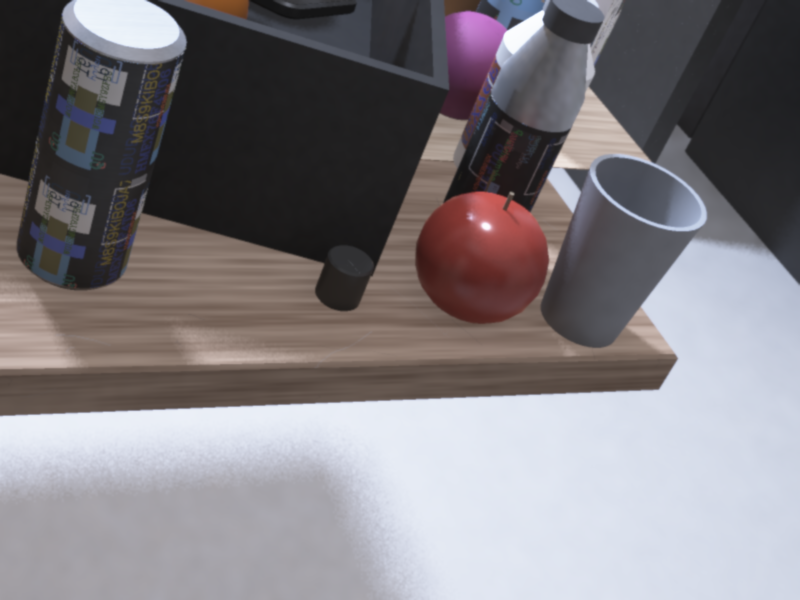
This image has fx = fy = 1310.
Who is nearer to the camera, the cup at pixel column 618, row 247 or the can at pixel column 98, row 140? Reply in plain English.

Of the cup at pixel column 618, row 247 and the can at pixel column 98, row 140, the camera is closer to the can.

what is distance of the cylinder at pixel column 344, row 278 to the camera
[cm] No need to be exact. Reply in plain English.

The camera depth at the cylinder at pixel column 344, row 278 is 66 centimeters.

Could you estimate how far the bottle at pixel column 531, row 107 is from the camera in cm? No need to be exact. Reply in plain English.

The estimated depth of the bottle at pixel column 531, row 107 from the camera is 70 centimeters.

Find the depth of the spot at column 539, row 137. [cm] No need to be exact. Reply in plain English.

In this image, the depth of the spot at column 539, row 137 is roughly 71 centimeters.

From where this photo was taken, how far away is the spot at column 233, row 234 in cm? No need to be exact. Reply in plain English.

The spot at column 233, row 234 appears at a camera distance of 69 centimeters.

I want to know how far the spot at column 374, row 84 is from the camera. [cm] No need to be exact. Reply in plain English.

Seen from the camera, the spot at column 374, row 84 lies at a depth of 64 centimeters.

Does the spot at column 561, row 170 or the spot at column 552, row 565 sit farther from the camera? Reply in plain English.

Ranking the spot at column 561, row 170 and the spot at column 552, row 565 by depth, the farther comes out as the spot at column 561, row 170.

